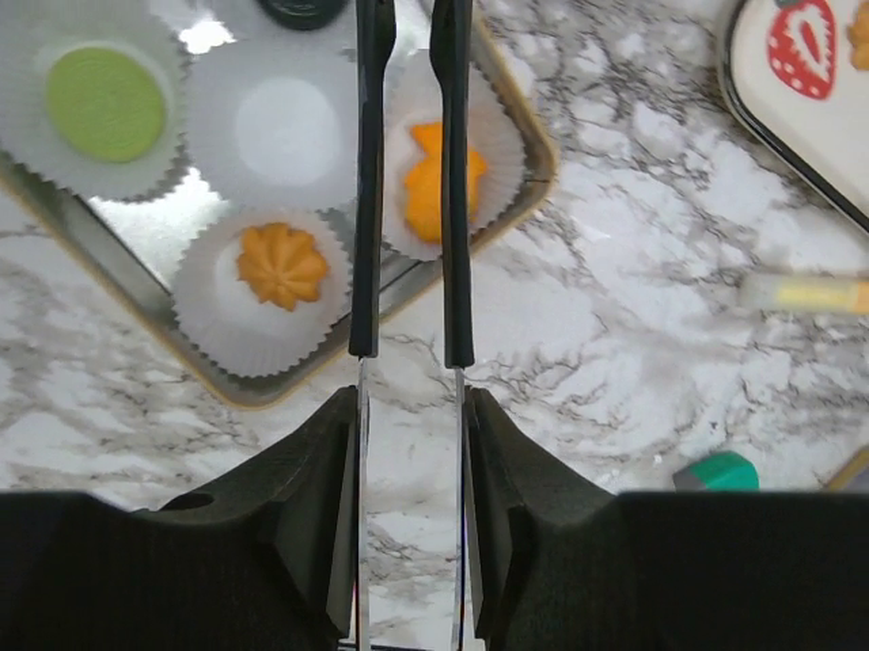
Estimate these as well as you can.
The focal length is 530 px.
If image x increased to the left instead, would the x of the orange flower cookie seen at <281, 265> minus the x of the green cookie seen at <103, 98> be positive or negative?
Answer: Negative
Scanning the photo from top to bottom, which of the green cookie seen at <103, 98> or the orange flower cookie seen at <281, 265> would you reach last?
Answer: The orange flower cookie
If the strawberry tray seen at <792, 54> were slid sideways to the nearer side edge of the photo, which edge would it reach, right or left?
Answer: Right
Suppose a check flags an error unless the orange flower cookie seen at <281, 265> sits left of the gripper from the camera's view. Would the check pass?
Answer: Yes
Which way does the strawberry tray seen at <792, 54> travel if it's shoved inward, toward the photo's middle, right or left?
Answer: Left
